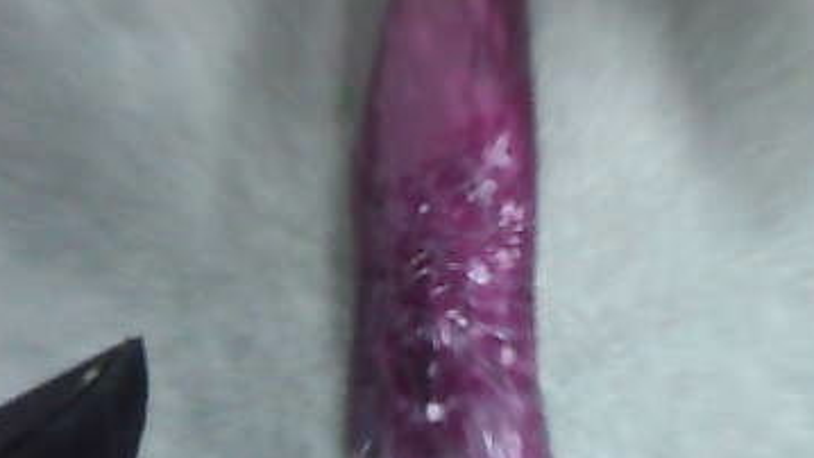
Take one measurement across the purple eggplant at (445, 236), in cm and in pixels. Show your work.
True size: about 3.1 cm
Edges: (358, 241), (534, 232)
Size in pixels = sqrt((534 - 358)^2 + (241 - 232)^2) = 176 px
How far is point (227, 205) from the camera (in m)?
0.20
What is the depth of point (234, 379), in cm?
20.0
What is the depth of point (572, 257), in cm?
20.1
